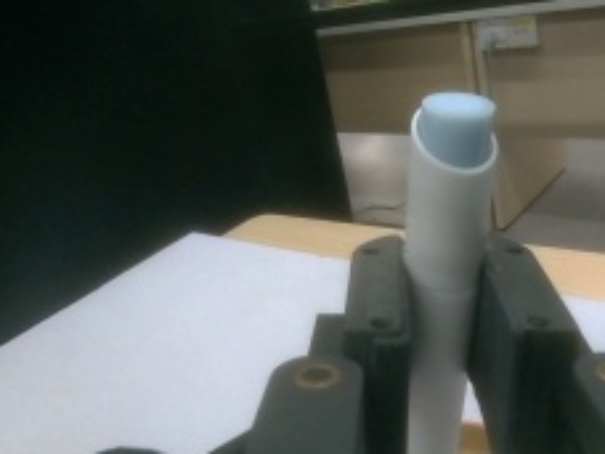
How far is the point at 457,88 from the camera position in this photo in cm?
172.4

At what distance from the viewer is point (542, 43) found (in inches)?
59.30

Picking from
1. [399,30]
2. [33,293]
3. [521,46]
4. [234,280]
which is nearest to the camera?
[234,280]

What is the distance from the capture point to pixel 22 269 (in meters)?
0.935

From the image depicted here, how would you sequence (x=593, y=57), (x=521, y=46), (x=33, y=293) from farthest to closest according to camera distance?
(x=521, y=46), (x=593, y=57), (x=33, y=293)

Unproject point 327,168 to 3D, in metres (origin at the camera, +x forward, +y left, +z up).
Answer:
(1.464, -0.068, 0.146)

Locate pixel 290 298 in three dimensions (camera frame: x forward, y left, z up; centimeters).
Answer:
(48.6, 0.8, -6.0)

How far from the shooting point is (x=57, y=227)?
3.203 ft

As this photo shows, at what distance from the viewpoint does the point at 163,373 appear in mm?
437

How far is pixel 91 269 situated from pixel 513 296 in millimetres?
1021

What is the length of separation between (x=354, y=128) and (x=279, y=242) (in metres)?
1.484

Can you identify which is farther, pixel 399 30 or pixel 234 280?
pixel 399 30

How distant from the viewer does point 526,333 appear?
70 mm

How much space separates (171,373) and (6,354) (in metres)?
0.181

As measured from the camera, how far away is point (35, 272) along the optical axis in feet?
3.124

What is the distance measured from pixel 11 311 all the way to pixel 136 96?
407 millimetres

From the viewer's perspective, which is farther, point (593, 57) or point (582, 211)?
point (582, 211)

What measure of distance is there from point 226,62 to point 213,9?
0.101 m

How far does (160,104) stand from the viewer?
3.613 ft

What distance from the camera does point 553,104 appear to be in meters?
1.562

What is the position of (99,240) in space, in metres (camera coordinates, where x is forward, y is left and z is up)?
(1.032, 0.338, -0.024)

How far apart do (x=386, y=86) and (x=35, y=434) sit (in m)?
1.654

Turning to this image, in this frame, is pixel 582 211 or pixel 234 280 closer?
pixel 234 280
